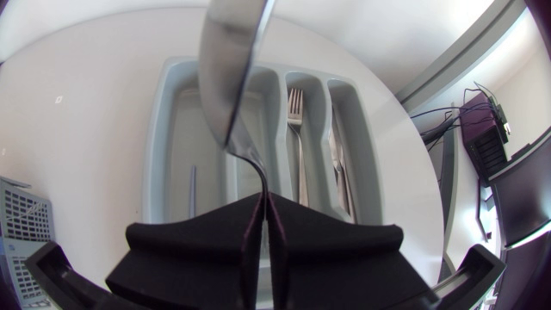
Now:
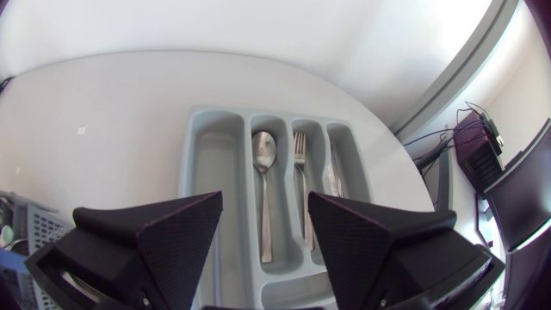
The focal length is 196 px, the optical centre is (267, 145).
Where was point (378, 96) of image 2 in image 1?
[383, 63]
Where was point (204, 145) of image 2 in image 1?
[183, 103]
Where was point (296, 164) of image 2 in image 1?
[291, 126]
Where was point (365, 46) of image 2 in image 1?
[371, 6]
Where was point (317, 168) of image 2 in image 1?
[315, 131]
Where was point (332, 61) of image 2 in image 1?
[334, 20]
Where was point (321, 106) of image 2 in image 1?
[321, 64]
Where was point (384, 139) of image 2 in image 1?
[390, 106]
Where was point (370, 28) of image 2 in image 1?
out of view
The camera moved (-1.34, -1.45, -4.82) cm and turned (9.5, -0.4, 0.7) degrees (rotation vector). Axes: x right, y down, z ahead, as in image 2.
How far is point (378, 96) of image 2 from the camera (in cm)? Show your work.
In image 1: (383, 63)
Lens distortion: too large to triangulate
Estimated depth ≈ 66.5 cm
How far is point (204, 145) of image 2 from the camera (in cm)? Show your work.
In image 1: (183, 103)
Lens distortion: too large to triangulate
Estimated depth ≈ 30.3 cm
